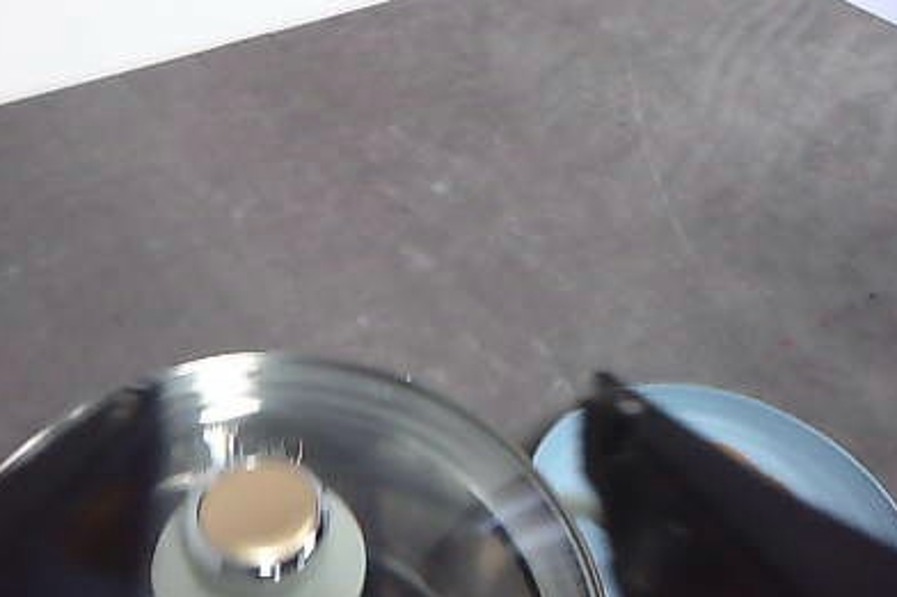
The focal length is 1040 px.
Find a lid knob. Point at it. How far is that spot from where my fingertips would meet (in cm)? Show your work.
Where the fingertips would meet: pixel (373, 410), depth: about 13.3 cm
Lid knob: pixel (259, 531), depth: about 31.8 cm
Forward = object depth - fingertip depth = 31.8 - 13.3 = 18.5 cm
Right of the fingertips: about -3.5 cm
Down from the fingertips: about 7.4 cm
Straight-line distance = sqrt(forward^2 + right^2 + down^2) = sqrt(18.5^2 + (-3.5)^2 + 7.4^2) = 20.2 cm
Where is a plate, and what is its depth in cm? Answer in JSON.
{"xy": [781, 449], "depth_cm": 58.3}
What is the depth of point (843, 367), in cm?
65.9
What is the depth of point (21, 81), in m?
0.848
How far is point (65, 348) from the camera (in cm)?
63.1
